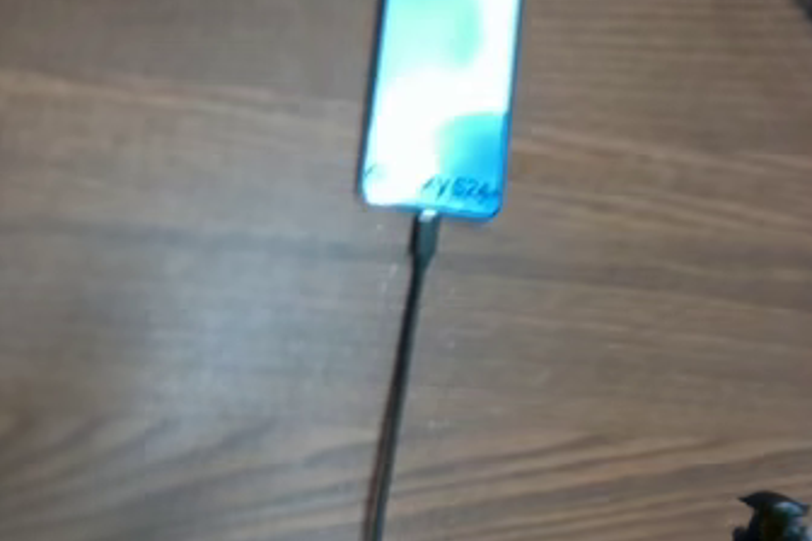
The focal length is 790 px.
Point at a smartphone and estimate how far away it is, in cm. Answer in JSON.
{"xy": [448, 47], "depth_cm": 40.8}
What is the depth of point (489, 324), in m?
0.407
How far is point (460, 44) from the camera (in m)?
0.410
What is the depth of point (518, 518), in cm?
40.1
